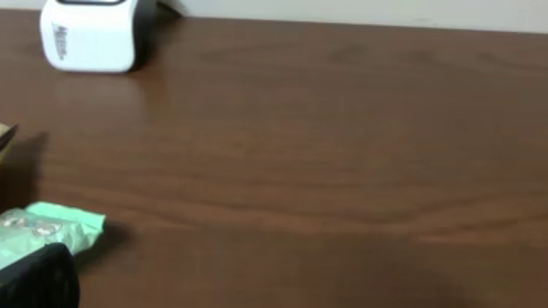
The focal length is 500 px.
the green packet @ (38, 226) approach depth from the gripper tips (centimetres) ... 14
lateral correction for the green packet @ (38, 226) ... left
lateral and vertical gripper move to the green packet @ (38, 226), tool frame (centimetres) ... 15 left; 9 down
